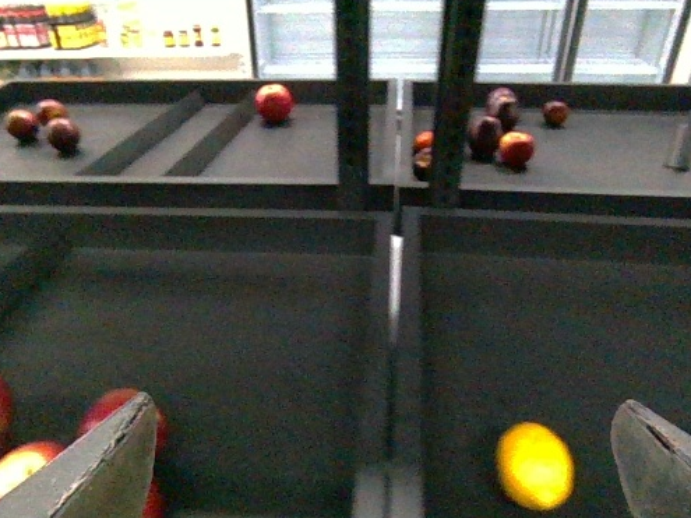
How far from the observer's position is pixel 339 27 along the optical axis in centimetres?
76.8

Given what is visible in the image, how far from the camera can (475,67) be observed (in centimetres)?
78.1

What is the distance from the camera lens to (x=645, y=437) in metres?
0.090

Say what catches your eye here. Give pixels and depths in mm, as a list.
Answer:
- lemon (535, 465): 478 mm

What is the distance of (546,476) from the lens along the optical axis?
0.469 m

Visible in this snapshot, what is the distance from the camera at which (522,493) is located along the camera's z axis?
47.7 cm

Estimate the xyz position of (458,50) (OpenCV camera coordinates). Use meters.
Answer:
(0.152, -0.279, 0.766)

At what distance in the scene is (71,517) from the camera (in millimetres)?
70

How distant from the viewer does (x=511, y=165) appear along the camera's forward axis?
1.178 m

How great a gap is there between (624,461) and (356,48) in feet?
2.484

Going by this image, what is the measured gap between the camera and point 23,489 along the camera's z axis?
71mm

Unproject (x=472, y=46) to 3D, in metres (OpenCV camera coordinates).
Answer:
(0.170, -0.284, 0.764)
